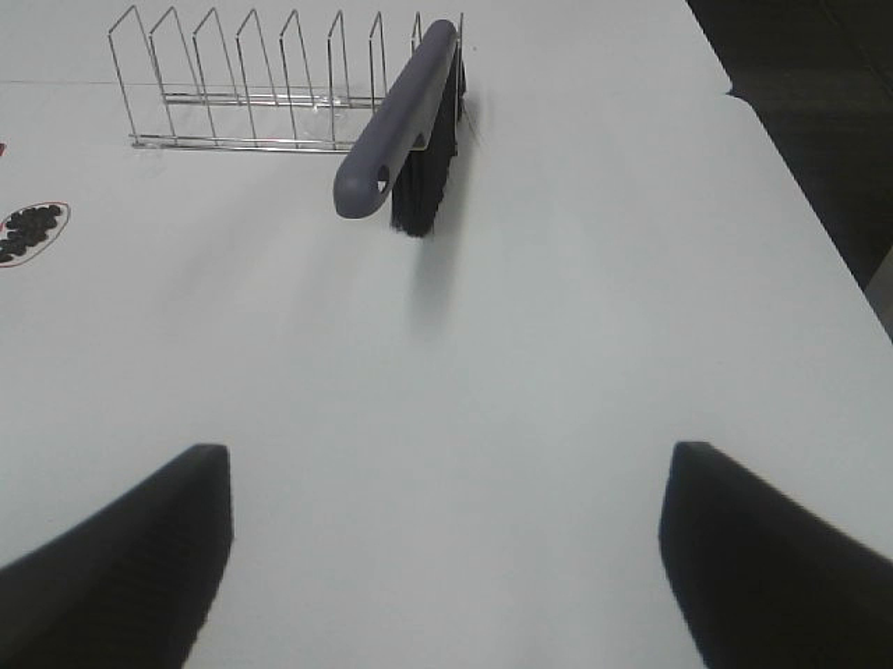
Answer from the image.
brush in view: Yes.
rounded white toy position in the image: No rounded white toy in view.
